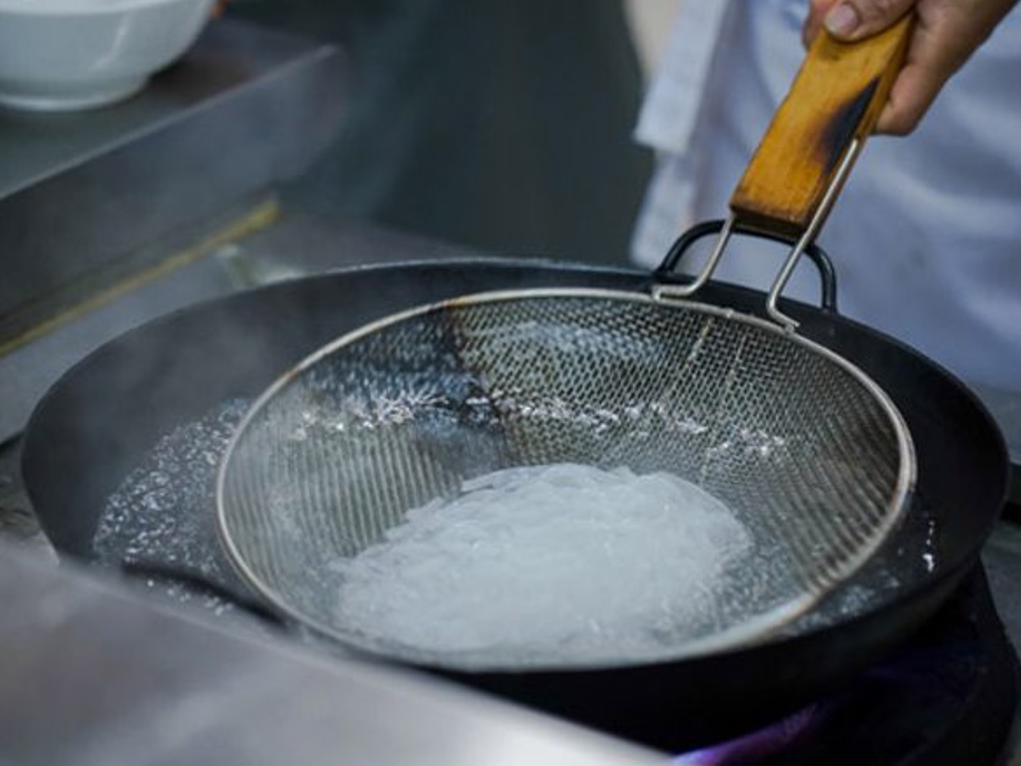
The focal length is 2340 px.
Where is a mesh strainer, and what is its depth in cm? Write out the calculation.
Location: (579, 411)
Edge pixels: (222, 469), (889, 401)
Apparent size = √((889 - 222)² + (469 - 401)²) = 670 px
Actual size ≈ 28.3 cm
Depth = focal length · actual size / apparent size = 2340 · 28.3 / 670 = 98.8 cm
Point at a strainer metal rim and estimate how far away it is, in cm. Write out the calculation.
Location: (666, 654)
Edge pixels: (215, 513), (913, 471)
Apparent size = √((913 - 215)² + (513 - 471)²) = 699 px
Actual size ≈ 24.3 cm
Depth = focal length · actual size / apparent size = 2340 · 24.3 / 699 = 81.3 cm
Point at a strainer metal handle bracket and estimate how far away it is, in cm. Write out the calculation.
Location: (775, 236)
Edge pixels: (654, 298), (861, 147)
Apparent size = √((861 - 654)² + (298 - 147)²) = 256 px
Actual size ≈ 10.4 cm
Depth = focal length · actual size / apparent size = 2340 · 10.4 / 256 = 95.1 cm
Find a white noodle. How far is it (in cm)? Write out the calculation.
Location: (548, 565)
Edge pixels: (341, 590), (750, 541)
Apparent size = √((750 - 341)² + (590 - 541)²) = 412 px
Actual size ≈ 15.6 cm
Depth = focal length · actual size / apparent size = 2340 · 15.6 / 412 = 88.6 cm
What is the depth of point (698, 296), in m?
1.01
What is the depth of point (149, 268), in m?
1.17
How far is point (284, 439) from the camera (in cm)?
97.2
